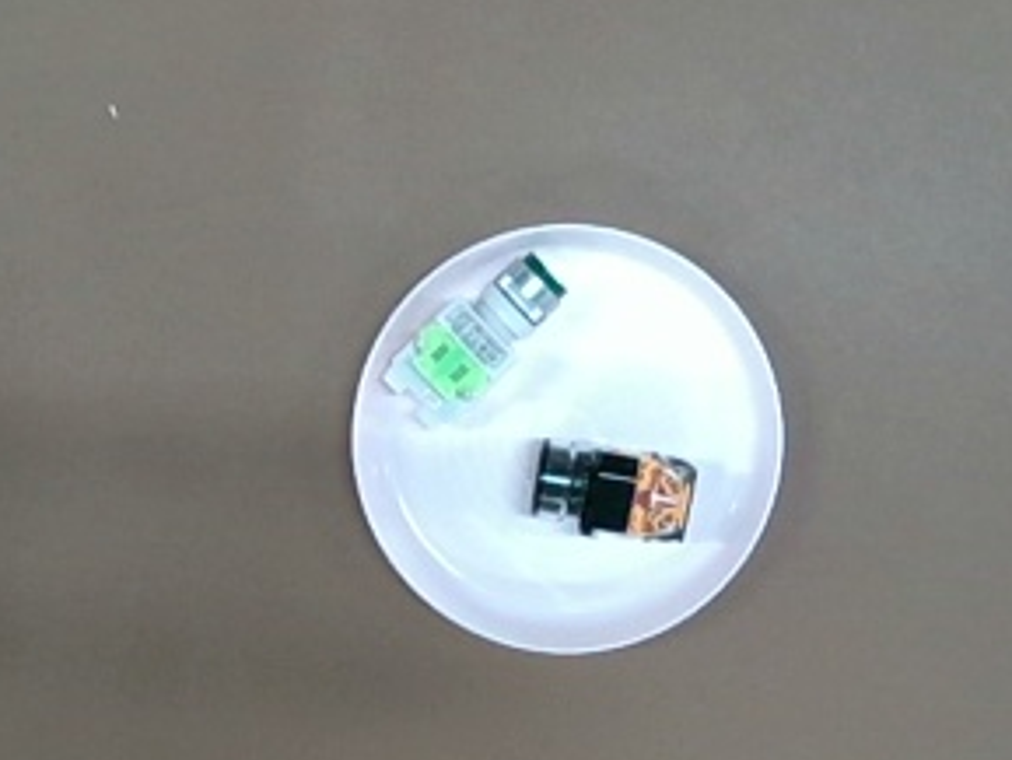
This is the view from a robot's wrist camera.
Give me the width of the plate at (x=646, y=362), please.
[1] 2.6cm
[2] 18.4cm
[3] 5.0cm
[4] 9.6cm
2
